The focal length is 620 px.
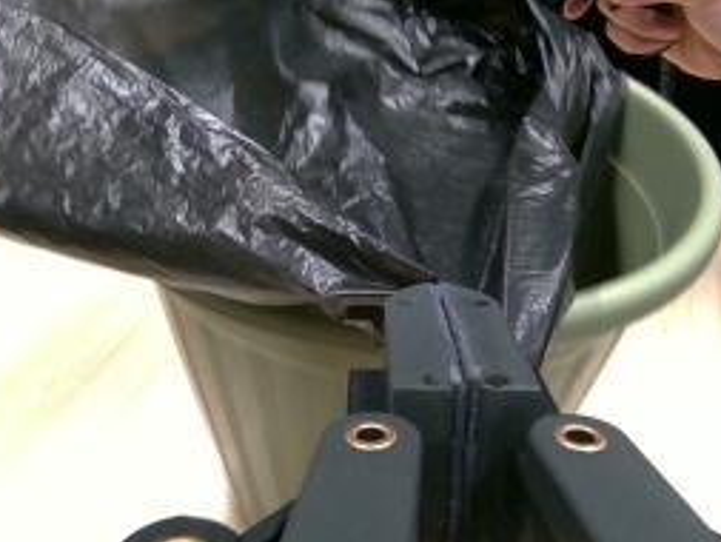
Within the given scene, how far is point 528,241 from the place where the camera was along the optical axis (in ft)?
0.513

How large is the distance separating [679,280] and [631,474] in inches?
4.62

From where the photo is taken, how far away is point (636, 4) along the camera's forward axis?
0.354 m

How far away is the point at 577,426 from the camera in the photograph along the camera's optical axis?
7.1cm

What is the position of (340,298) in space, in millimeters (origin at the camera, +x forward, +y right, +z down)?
(123, -4, 5)

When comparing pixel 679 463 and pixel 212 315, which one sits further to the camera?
pixel 679 463

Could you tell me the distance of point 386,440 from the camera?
6.9 cm

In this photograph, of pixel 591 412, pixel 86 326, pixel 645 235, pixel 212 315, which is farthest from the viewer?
pixel 86 326

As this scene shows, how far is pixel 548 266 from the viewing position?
0.487ft

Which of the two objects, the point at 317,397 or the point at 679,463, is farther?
the point at 679,463

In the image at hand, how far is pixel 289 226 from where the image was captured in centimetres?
13.1

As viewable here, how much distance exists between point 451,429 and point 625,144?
0.207m

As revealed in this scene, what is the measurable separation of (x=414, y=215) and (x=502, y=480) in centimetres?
10.3

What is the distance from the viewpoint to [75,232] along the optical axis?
141 mm

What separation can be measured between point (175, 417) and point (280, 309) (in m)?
0.226

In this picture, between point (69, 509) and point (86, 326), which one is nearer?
point (69, 509)

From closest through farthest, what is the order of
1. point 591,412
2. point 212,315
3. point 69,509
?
point 212,315, point 69,509, point 591,412

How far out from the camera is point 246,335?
0.551 ft

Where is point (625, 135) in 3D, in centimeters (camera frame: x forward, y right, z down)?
(24.8, 10.7, -5.5)

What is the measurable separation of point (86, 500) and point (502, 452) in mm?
302

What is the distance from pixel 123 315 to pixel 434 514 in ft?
1.258

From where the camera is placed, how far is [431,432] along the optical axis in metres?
0.079

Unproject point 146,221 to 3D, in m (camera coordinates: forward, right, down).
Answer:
(0.128, -0.044, -0.010)
